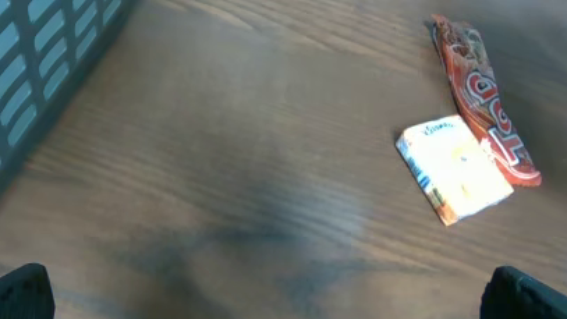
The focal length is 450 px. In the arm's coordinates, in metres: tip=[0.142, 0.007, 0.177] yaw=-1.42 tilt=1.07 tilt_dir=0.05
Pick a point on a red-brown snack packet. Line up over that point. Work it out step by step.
Red-brown snack packet: at (454, 35)
Spot straight below the gripper: below the image
Offset right in the image ~ 0.212 m
Offset up in the image ~ 0.289 m
Image right, in the arm's axes = (cos(yaw), sin(yaw)) = (cos(-1.42), sin(-1.42)) = (0.150, -0.989)
Image up, in the arm's axes = (-sin(yaw), cos(yaw)) = (0.989, 0.150)
Move = offset right * image right + offset up * image up = 0.212 * (0.150, -0.989) + 0.289 * (0.989, 0.150) = (0.318, -0.166) m
Goal = tip + move = (0.142, 0.007) + (0.318, -0.166) = (0.460, -0.159) m
Length of the move = sqrt(0.318**2 + (-0.166)**2) = 0.359 m
Lined up to begin with (within 0.02 m)? 0.359 >= 0.02, so no
